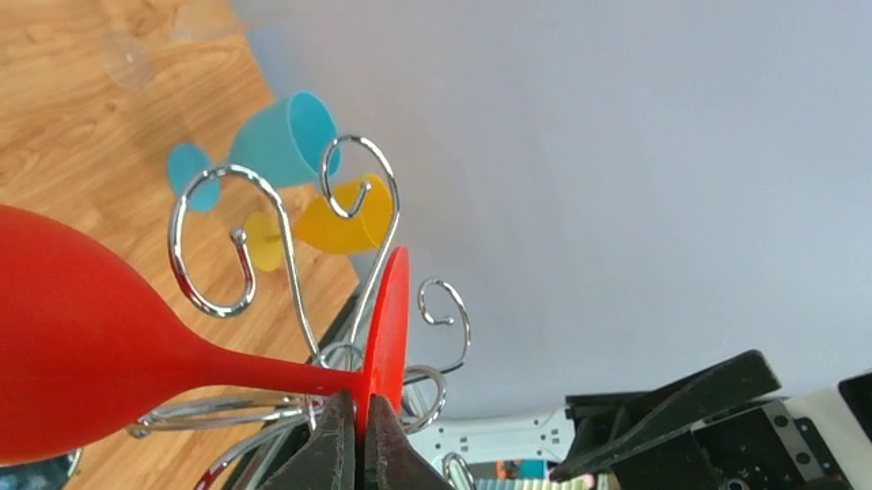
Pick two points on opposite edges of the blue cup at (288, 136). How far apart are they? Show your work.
Actual span ≈ 7.5 cm
Edge pixels: (251, 117), (321, 154)
Span in pixels = √((321 − 251)² + (154 − 117)²) = 79 px
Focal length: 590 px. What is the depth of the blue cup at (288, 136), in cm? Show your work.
Distance = focal length × actual span ÷ span in pixels = 590 × 7.5 ÷ 79 = 56.0 cm
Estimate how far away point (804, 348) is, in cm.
76.7
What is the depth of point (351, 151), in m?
0.828
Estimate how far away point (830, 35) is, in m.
0.574
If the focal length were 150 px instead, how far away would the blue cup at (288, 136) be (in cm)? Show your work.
Distance = focal length × actual span ÷ span in pixels = 150 × 7.5 ÷ 79 = 14.2 cm
